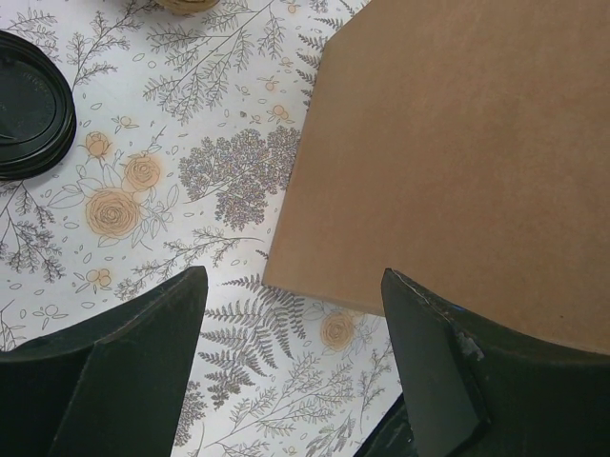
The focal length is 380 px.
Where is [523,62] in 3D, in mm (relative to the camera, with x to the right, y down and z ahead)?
(98, -73, 160)

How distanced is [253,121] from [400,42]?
6.10 inches

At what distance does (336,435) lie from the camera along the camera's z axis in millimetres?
379

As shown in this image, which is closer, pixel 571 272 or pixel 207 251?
pixel 571 272

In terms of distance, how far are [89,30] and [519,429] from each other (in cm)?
36.7

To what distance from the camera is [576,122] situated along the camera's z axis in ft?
0.443

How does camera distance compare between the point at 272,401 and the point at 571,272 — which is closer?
the point at 571,272

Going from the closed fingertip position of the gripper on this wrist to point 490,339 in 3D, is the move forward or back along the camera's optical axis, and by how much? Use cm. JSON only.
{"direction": "back", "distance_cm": 7.1}

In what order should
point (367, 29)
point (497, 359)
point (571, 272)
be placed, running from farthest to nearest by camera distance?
point (367, 29)
point (571, 272)
point (497, 359)

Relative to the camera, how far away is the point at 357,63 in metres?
0.302

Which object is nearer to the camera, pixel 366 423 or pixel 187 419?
pixel 187 419

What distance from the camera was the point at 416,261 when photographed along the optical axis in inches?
7.32

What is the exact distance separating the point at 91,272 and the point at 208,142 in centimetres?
14.6

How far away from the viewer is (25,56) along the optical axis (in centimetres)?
24.8

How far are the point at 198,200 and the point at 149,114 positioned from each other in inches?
3.24

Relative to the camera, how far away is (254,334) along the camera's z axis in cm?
34.6

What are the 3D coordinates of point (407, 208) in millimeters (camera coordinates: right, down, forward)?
(59, -12, 202)

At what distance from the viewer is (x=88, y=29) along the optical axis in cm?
29.6

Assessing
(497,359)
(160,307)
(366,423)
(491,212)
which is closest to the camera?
(497,359)

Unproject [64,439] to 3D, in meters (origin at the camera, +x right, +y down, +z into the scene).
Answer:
(-0.041, 0.036, 0.064)

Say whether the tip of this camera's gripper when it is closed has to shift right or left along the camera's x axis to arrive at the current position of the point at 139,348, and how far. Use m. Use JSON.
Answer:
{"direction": "left", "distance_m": 0.036}

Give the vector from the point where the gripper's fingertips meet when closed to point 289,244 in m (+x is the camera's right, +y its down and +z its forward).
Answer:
(-0.006, -0.007, 0.175)

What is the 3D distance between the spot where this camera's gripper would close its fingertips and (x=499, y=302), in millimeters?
80

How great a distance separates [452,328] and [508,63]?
0.460ft

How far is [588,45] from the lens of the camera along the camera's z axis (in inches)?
5.42

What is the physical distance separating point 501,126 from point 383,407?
340mm

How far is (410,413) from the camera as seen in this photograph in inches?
4.52
